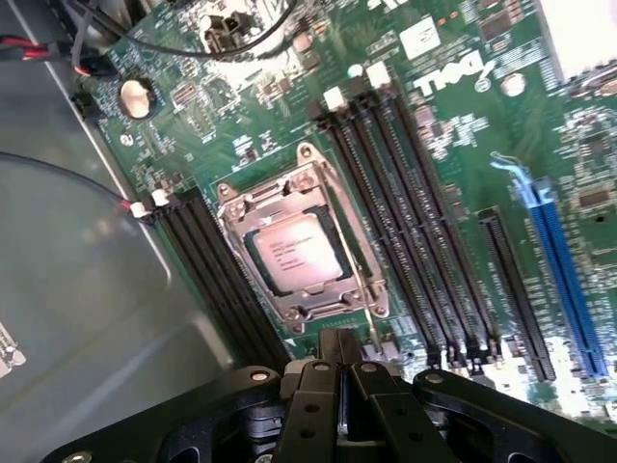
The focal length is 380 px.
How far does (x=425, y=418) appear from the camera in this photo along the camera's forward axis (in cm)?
8.1

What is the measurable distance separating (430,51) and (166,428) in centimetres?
16.3

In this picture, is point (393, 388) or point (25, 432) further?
point (25, 432)

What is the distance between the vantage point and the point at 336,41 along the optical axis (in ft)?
0.553

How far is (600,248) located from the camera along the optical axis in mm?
163

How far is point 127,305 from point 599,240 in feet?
0.792

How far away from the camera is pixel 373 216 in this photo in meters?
0.191

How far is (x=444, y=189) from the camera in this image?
176mm

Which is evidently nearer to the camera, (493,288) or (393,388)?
(393,388)

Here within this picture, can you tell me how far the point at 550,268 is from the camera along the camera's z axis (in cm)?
16.5

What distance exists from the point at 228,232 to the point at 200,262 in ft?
0.107

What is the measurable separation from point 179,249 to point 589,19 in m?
0.228

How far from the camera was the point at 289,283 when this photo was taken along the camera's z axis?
219mm

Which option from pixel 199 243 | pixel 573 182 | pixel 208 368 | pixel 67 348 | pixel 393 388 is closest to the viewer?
pixel 393 388

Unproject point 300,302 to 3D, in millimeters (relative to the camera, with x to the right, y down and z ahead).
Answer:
(-4, 39, 223)

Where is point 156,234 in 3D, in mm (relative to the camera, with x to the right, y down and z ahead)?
(-100, -1, 250)

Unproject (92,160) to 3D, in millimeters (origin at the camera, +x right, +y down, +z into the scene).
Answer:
(-131, -46, 229)

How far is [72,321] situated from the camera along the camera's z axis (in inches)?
7.56

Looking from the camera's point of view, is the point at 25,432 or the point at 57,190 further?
the point at 57,190

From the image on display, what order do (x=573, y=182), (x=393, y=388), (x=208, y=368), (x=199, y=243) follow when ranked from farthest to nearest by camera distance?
1. (x=208, y=368)
2. (x=199, y=243)
3. (x=573, y=182)
4. (x=393, y=388)

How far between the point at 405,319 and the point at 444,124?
105mm

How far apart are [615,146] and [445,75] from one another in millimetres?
72

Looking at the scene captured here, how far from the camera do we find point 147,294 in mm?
234
